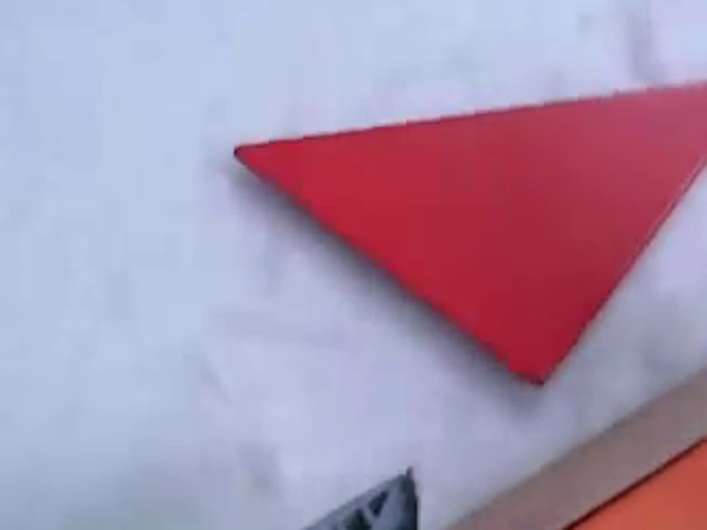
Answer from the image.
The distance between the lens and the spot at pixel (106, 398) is 7.1 in.
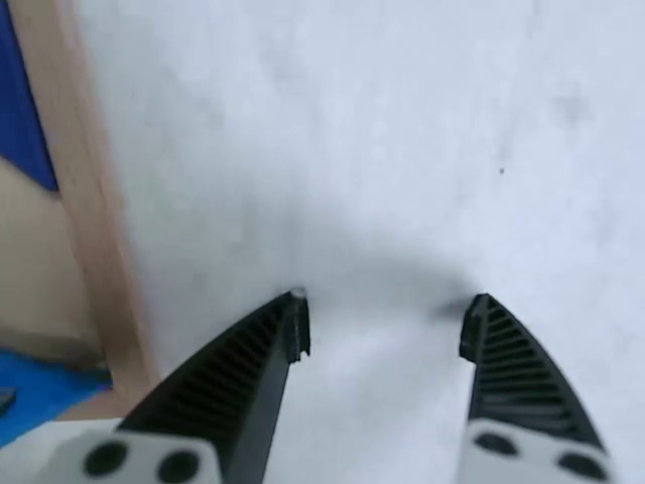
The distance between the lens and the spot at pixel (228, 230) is 4.5 in.
